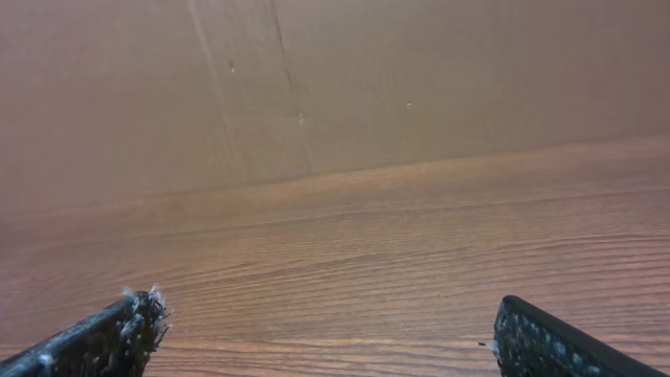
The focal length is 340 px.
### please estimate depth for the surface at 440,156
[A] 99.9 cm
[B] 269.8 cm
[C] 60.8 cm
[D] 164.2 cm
[C]

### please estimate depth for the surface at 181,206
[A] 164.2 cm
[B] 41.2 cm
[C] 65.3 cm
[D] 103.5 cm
[C]

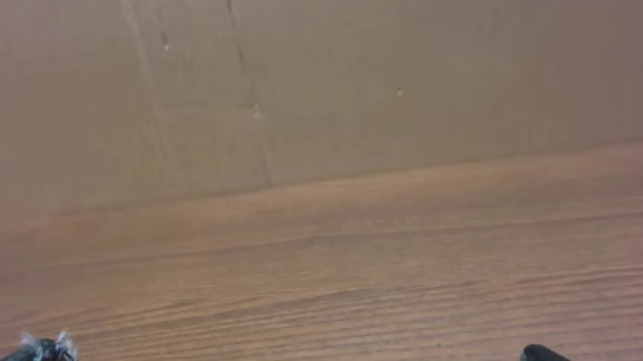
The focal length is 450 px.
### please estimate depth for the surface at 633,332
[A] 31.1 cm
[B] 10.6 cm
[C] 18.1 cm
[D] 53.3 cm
[A]

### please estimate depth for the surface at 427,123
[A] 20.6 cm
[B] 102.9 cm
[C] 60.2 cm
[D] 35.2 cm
[C]

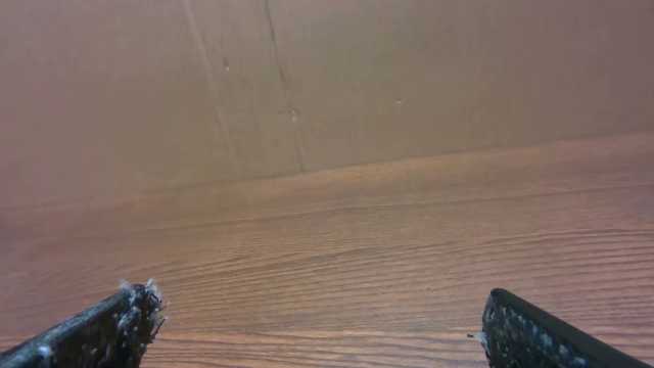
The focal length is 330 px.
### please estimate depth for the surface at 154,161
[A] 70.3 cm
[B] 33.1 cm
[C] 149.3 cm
[A]

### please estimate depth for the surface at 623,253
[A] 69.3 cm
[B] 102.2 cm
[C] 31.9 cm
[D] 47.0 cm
[C]

